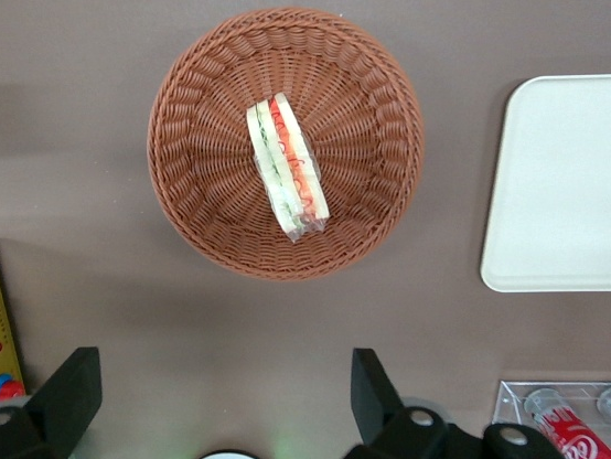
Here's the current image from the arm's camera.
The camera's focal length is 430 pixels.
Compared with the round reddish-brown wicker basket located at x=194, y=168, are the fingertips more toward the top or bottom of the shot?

Bottom.

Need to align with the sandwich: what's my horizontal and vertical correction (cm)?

Right 4.0 cm, up 5.7 cm.

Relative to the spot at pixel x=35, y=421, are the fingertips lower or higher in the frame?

Higher.

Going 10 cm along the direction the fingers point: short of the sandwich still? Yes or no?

Yes.

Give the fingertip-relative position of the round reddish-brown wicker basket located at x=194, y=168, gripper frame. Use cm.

Left 6.5 cm, up 5.2 cm, forward 35.8 cm.

